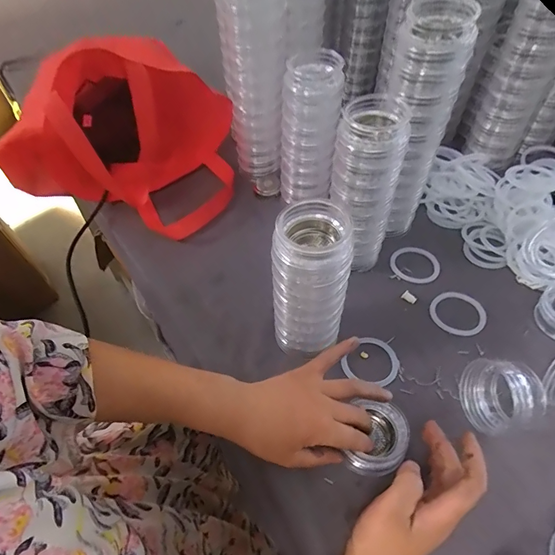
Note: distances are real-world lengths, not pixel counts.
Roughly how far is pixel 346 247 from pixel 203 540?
39.9cm

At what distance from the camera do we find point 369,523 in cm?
27.2

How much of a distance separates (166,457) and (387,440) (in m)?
0.303

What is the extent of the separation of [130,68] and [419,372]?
1.558 ft

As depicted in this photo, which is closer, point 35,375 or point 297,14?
point 35,375

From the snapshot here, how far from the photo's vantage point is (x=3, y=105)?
2036mm

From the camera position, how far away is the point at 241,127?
582 millimetres

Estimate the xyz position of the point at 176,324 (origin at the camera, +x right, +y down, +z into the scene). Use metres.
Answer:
(-0.130, 0.062, 0.489)

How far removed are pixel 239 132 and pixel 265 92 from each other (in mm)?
72

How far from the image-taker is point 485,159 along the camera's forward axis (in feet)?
1.927

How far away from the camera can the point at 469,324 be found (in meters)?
0.453

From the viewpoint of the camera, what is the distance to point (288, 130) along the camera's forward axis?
1.642 ft

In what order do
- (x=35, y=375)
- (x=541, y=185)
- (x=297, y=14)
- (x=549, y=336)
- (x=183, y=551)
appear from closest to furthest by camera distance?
1. (x=35, y=375)
2. (x=183, y=551)
3. (x=549, y=336)
4. (x=541, y=185)
5. (x=297, y=14)

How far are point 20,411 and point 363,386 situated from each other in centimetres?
27.5

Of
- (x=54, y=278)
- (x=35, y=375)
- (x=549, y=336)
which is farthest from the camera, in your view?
(x=54, y=278)

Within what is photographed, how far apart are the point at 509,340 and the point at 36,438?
1.554 ft

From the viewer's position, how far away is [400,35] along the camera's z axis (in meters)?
0.394

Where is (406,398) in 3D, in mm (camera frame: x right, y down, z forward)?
(130, 125, 399)

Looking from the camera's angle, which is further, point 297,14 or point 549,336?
point 297,14

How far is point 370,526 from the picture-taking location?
0.272m

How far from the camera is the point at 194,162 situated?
2.162 ft

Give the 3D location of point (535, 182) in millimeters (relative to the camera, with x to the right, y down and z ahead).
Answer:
(328, -117, 546)

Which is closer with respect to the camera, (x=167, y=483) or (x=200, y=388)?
(x=200, y=388)
